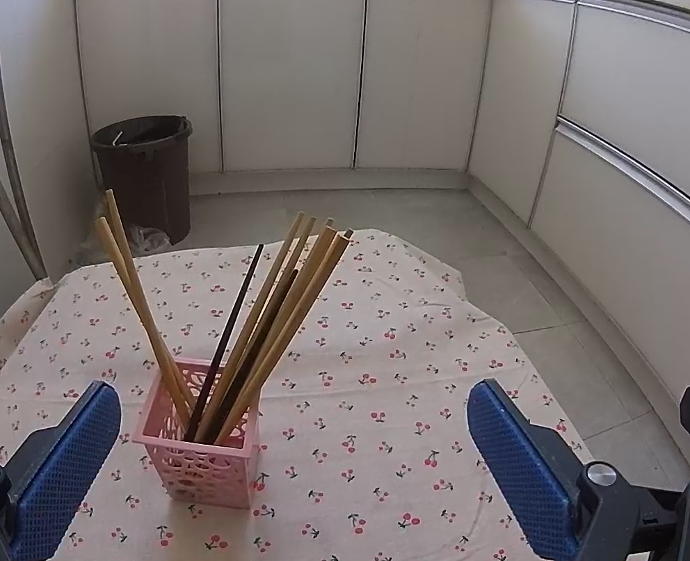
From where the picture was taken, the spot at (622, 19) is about 633 mm away.
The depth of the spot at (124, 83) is 976 mm.
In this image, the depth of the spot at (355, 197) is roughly 1349 mm.
